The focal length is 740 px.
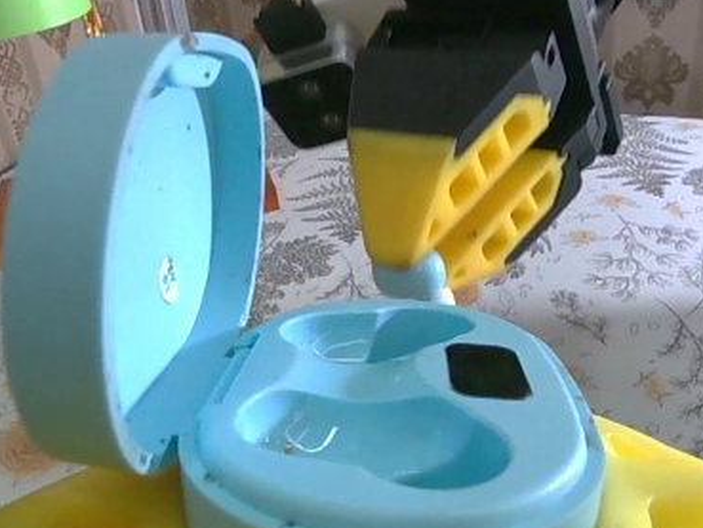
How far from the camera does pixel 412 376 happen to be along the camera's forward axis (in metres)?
0.076

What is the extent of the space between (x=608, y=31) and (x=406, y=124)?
563 millimetres

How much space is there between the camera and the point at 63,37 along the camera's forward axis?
745 mm

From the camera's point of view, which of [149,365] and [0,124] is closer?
[149,365]

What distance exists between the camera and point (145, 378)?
79mm

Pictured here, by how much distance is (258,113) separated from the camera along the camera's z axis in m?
0.095

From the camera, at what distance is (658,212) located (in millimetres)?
515

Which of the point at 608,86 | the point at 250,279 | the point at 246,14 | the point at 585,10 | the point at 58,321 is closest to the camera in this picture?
the point at 58,321

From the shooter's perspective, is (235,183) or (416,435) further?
(235,183)

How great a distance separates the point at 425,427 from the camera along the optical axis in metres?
0.070

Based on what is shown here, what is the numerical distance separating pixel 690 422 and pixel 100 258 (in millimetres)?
359

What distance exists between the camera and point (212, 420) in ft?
0.226

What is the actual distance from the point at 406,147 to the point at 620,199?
384 millimetres

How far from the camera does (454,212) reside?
0.681 feet

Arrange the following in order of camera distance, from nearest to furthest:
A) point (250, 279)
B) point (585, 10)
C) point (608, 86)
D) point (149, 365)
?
point (149, 365), point (250, 279), point (585, 10), point (608, 86)

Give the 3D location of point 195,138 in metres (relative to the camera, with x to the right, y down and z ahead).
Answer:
(-0.019, -0.016, 0.091)

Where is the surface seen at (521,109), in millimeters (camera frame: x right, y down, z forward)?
(47, -43, 203)

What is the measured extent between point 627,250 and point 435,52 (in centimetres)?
31.6

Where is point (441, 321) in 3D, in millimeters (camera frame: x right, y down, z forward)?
(12, 7, 96)

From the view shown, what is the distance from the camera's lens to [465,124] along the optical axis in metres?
0.193

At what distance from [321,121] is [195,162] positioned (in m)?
0.208

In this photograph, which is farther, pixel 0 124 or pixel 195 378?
pixel 0 124

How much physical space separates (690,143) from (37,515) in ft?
2.054
